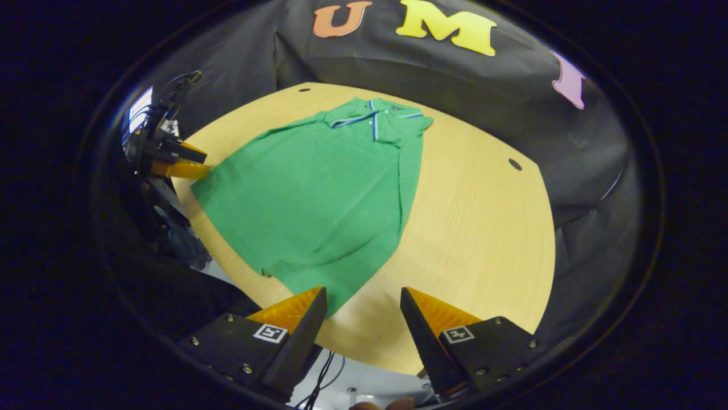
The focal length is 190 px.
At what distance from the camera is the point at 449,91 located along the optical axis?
46.1cm

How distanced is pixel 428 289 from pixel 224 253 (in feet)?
0.904

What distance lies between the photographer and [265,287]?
0.176 m

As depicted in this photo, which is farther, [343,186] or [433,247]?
[343,186]

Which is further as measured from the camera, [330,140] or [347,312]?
[330,140]

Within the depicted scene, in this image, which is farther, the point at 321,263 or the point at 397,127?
the point at 397,127

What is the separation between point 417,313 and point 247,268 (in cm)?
20.4

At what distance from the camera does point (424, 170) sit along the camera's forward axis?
0.318 metres

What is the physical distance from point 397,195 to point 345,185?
0.265 feet

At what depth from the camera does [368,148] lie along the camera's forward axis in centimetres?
34.2

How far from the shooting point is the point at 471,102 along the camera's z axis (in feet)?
1.468

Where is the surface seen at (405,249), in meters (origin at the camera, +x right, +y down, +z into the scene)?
(0.052, 0.056, 0.223)

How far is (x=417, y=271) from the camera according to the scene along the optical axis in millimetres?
205

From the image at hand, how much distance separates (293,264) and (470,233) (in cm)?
25.2

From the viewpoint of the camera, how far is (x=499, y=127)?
458 millimetres

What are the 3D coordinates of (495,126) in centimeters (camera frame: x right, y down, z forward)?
(47.1, -34.1, 46.6)

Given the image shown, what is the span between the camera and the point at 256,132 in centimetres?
36.9
